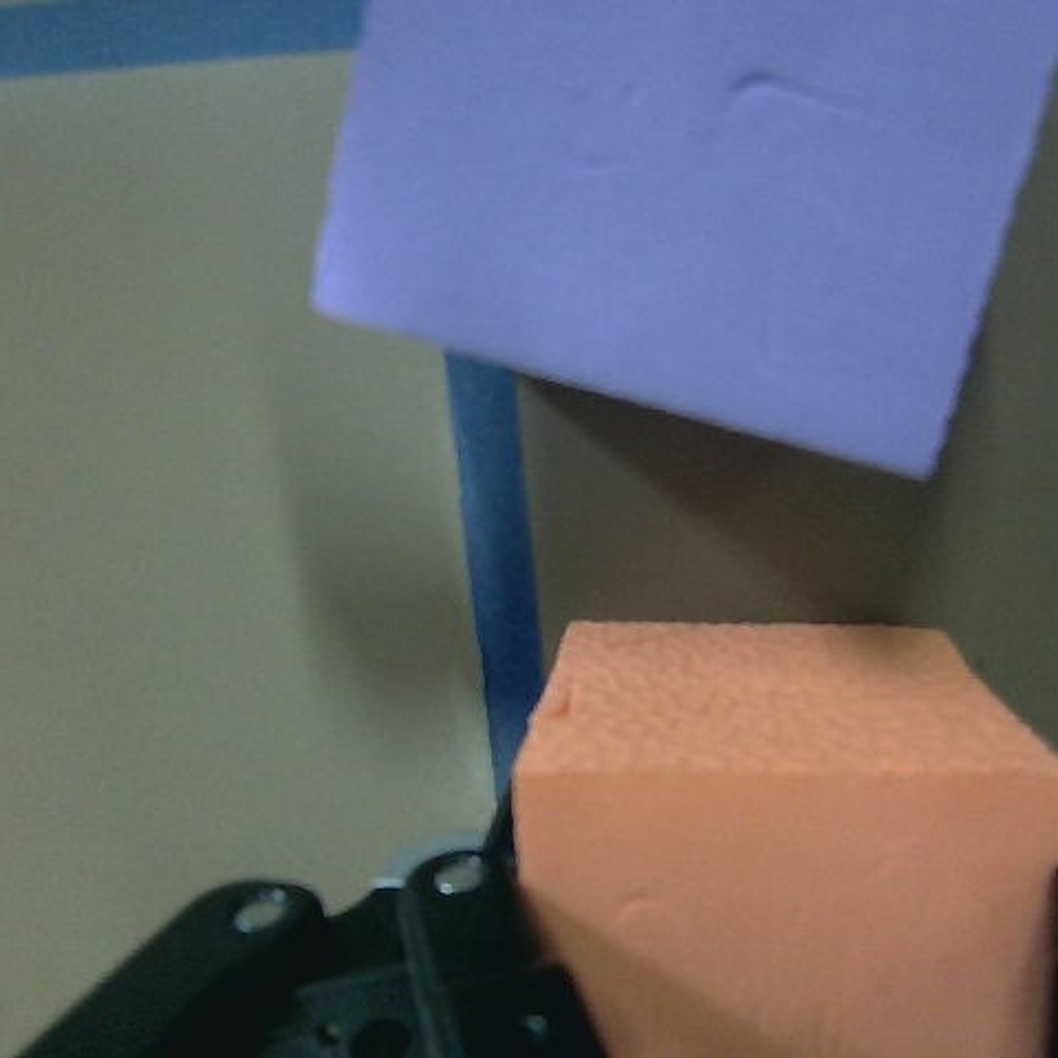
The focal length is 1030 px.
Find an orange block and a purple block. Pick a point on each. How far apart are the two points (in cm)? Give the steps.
Orange block: pixel (787, 838), depth: about 10.4 cm
Purple block: pixel (688, 210), depth: about 9.2 cm
Difference across the image: about 6.1 cm
Depth difference = 10.4 - 9.2 = 1.2 cm
Straight-line distance = sqrt(difference across the image^2 + depth difference^2) = sqrt(6.1^2 + 1.2^2) = 6.2 cm
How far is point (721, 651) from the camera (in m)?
0.149
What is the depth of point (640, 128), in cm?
9.1
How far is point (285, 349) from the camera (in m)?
0.158
